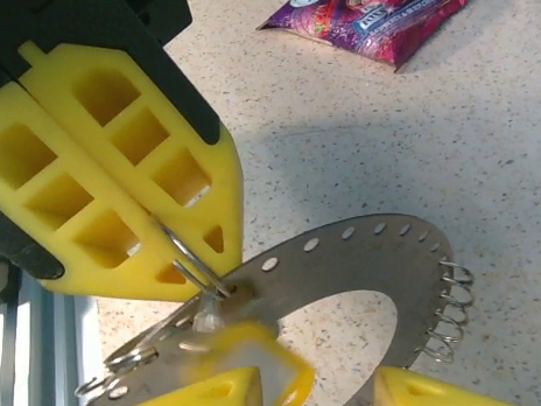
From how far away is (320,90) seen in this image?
39.6 cm

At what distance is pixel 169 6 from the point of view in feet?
0.472

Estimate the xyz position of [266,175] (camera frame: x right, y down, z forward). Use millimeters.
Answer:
(-2, -20, 348)

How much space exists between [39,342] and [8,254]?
0.248 meters

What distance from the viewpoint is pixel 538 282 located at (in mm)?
246

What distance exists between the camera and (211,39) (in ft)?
1.595

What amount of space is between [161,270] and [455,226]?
0.229 m

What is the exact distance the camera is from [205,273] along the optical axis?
102mm

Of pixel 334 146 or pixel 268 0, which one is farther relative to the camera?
pixel 268 0

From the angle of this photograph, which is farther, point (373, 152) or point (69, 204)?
point (373, 152)

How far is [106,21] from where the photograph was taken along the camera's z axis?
0.311 ft

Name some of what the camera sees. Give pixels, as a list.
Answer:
- keys [248,359]
- single keyring [385,256]

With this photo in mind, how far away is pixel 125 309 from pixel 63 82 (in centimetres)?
23.4

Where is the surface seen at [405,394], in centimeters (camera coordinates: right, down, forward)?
(2.3, 3.2, 7.4)

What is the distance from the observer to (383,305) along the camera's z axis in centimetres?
26.1

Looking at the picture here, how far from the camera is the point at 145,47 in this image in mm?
97

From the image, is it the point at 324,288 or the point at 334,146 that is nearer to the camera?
the point at 324,288

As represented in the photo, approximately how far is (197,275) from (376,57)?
34.1cm
